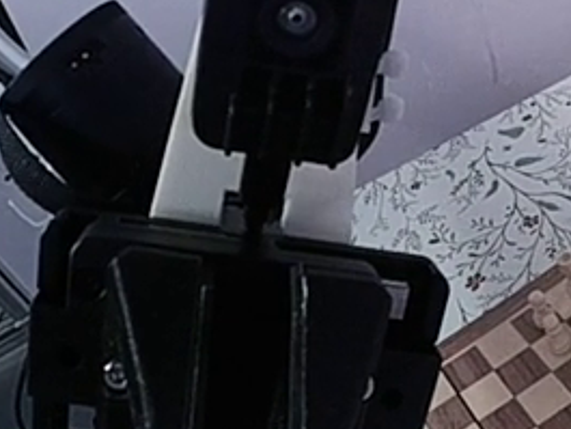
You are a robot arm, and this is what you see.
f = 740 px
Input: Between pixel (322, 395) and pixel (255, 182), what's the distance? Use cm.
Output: roughly 5.9 centimeters
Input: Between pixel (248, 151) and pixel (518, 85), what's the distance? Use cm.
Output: roughly 73.9 centimeters
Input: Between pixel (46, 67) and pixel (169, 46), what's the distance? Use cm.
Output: roughly 57.2 centimeters
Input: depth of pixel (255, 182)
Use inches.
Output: roughly 6.8 inches
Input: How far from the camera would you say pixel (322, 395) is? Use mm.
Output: roughly 134 millimeters
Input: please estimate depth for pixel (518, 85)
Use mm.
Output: roughly 824 millimeters
